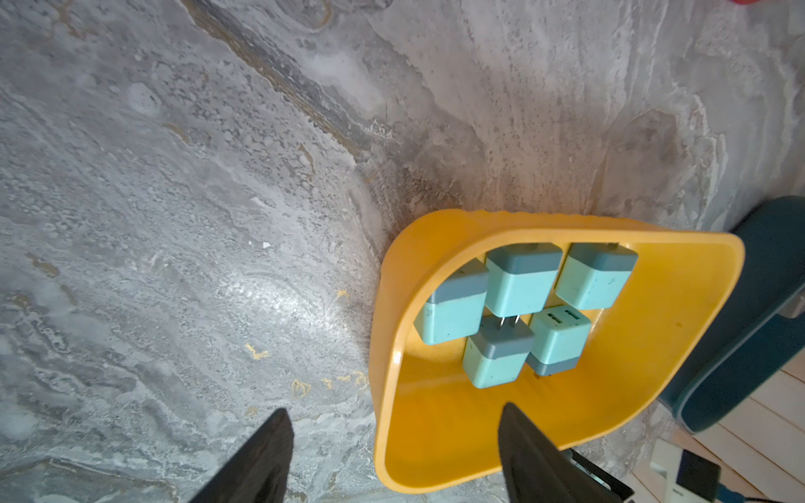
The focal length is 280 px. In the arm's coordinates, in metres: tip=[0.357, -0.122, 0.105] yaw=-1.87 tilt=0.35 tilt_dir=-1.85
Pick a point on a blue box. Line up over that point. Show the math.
Blue box: at (448, 318)
Where the gripper would land: (345, 281)
Gap right in the picture ≈ 0.055 m
Gap up in the picture ≈ -0.019 m
Picture right, in the arm's axes = (cos(yaw), sin(yaw)) = (cos(-1.87), sin(-1.87)) = (-0.295, -0.956)
Picture up, in the arm's axes = (-sin(yaw), cos(yaw)) = (0.956, -0.295)
Move = gap right × picture right + gap up × picture up = 0.055 × (-0.295, -0.956) + (-0.019) × (0.956, -0.295) = (-0.034, -0.047) m
Target = tip + move = (0.357, -0.122) + (-0.034, -0.047) = (0.323, -0.169) m
Length of the move = √((-0.034)² + (-0.047)²) = 0.058 m
Lined up to begin with (within 0.02 m)? 0.058 ≥ 0.02, so no
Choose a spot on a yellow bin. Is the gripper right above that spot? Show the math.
Yellow bin: at (437, 416)
Where the gripper would land: (345, 281)
Gap right in the picture ≈ 0.053 m
Gap up in the picture ≈ -0.102 m
Picture right, in the arm's axes = (cos(yaw), sin(yaw)) = (cos(-1.87), sin(-1.87)) = (-0.295, -0.956)
Picture up, in the arm's axes = (-sin(yaw), cos(yaw)) = (0.956, -0.295)
Move = gap right × picture right + gap up × picture up = 0.053 × (-0.295, -0.956) + (-0.102) × (0.956, -0.295) = (-0.113, -0.021) m
Target = tip + move = (0.357, -0.122) + (-0.113, -0.021) = (0.244, -0.143) m
Length of the move = √((-0.113)² + (-0.021)²) = 0.115 m
Lined up (within 0.02 m)? 0.115 ≥ 0.02, so no
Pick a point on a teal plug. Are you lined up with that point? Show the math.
Teal plug: at (560, 325)
Where the gripper would land: (345, 281)
Gap right in the picture ≈ 0.153 m
Gap up in the picture ≈ -0.052 m
Picture right, in the arm's axes = (cos(yaw), sin(yaw)) = (cos(-1.87), sin(-1.87)) = (-0.295, -0.956)
Picture up, in the arm's axes = (-sin(yaw), cos(yaw)) = (0.956, -0.295)
Move = gap right × picture right + gap up × picture up = 0.153 × (-0.295, -0.956) + (-0.052) × (0.956, -0.295) = (-0.095, -0.131) m
Target = tip + move = (0.357, -0.122) + (-0.095, -0.131) = (0.262, -0.253) m
Length of the move = √((-0.095)² + (-0.131)²) = 0.162 m
Lined up (within 0.02 m)? 0.162 ≥ 0.02, so no
